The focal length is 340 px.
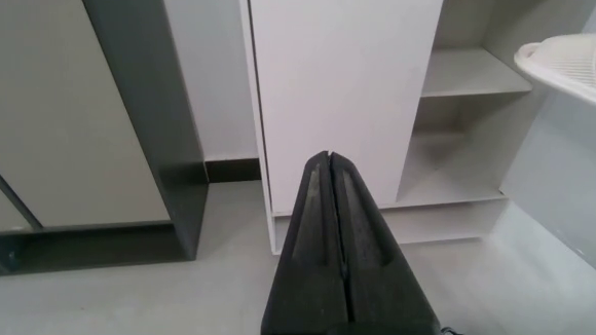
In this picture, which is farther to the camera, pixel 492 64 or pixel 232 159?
pixel 232 159

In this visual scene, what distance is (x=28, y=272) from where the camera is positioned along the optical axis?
0.63m

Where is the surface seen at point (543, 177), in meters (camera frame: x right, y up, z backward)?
(0.383, -0.015, -0.516)

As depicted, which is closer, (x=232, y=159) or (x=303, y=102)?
(x=303, y=102)

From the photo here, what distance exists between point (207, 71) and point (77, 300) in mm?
483

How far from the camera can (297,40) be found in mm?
401

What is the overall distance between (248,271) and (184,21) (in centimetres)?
47.0

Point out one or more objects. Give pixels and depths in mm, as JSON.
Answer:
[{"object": "pale floor", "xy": [180, 307], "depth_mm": 581}]

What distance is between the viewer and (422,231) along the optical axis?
2.156ft

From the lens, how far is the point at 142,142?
469 mm

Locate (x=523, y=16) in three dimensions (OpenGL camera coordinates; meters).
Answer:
(0.365, 0.243, -0.542)

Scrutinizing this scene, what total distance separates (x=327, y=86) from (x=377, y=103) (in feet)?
0.25

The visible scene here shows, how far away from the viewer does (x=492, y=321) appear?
55.2 cm

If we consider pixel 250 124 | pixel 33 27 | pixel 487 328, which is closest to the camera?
pixel 33 27

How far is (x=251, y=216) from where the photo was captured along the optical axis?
0.74 metres

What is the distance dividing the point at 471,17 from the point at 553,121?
248mm

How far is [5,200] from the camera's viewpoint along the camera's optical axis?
511mm

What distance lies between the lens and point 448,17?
2.014 ft
